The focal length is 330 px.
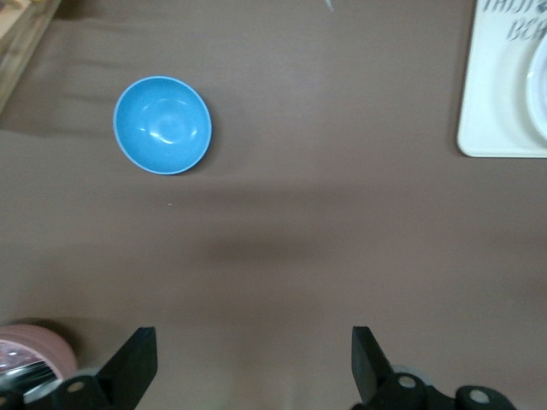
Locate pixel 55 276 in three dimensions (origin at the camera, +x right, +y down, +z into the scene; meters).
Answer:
(-0.378, 0.115, 0.560)

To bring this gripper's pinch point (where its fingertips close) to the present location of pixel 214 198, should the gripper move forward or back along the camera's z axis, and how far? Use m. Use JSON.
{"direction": "forward", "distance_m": 0.377}

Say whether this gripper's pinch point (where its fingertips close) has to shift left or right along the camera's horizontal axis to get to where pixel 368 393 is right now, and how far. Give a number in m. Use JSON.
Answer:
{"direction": "right", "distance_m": 0.044}

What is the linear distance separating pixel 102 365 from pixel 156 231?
0.286 m

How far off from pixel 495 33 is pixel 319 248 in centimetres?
43.2

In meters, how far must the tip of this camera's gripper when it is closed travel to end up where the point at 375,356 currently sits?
0.064

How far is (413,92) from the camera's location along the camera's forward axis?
1.697 feet

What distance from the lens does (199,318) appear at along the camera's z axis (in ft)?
1.942

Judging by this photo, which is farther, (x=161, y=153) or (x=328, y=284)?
(x=328, y=284)

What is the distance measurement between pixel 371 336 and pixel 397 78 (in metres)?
0.476

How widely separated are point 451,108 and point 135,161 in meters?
0.495

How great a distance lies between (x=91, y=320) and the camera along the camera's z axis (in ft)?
1.915

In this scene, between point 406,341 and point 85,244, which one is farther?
point 406,341

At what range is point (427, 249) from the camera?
22.93 inches

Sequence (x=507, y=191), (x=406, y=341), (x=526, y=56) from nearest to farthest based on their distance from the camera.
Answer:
(x=526, y=56) → (x=507, y=191) → (x=406, y=341)

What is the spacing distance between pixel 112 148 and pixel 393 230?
18.90 inches

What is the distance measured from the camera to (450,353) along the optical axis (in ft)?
2.091

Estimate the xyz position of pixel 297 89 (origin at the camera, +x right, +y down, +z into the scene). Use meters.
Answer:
(0.033, -0.184, 0.508)

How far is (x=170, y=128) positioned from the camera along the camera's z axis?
1.641 feet

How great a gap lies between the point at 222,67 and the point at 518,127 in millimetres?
486

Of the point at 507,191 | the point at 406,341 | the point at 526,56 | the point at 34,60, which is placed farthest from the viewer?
the point at 406,341

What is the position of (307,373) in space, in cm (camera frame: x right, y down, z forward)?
(5.9, 31.6, 63.2)

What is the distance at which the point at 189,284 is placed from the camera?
0.575 m

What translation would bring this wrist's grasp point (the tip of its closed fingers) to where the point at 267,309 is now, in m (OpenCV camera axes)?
(-0.005, 0.119, 0.430)

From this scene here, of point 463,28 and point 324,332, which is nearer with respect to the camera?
point 463,28

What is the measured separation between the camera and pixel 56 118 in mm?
500

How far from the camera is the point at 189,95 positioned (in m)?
0.468
